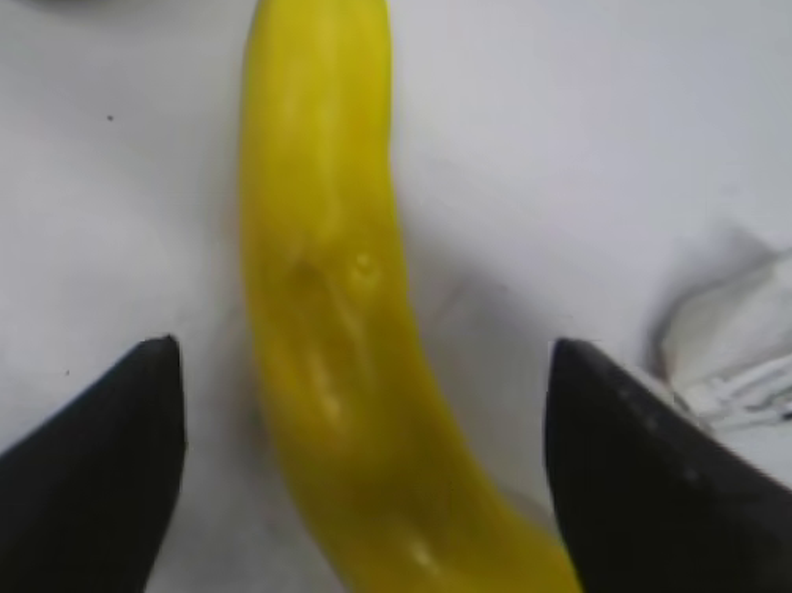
Suppose you drive the end effector forward by 0.02 meters. Would you still come up short of the banana at (317, 247)?
(A) No (B) Yes
B
Does the robot need to move its hand up or down, as its camera sees things, to point at the banana at (317, 247)?
(A) down (B) up
B
Q: lateral offset of the banana at (317, 247) from the end effector's fingertips. Give it in m.
Left by 0.009 meters
